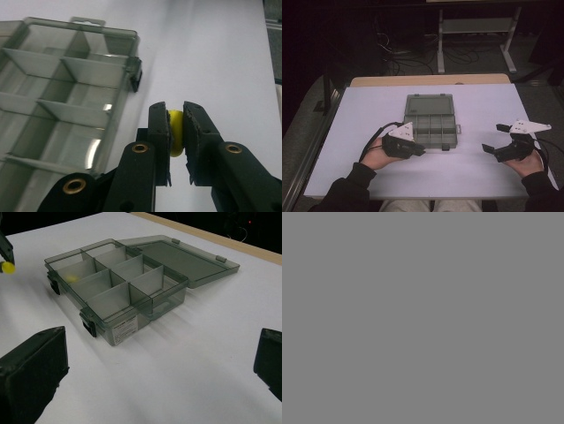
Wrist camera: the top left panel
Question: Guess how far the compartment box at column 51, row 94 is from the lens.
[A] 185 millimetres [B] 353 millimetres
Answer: [A]

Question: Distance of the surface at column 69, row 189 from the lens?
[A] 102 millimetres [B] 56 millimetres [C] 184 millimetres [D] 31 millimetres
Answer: [B]

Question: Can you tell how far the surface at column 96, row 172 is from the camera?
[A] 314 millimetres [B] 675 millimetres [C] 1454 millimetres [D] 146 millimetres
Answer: [D]

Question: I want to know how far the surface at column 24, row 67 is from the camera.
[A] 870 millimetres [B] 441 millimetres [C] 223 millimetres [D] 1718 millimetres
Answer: [C]

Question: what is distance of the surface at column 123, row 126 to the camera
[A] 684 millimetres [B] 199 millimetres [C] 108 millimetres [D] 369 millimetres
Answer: [B]

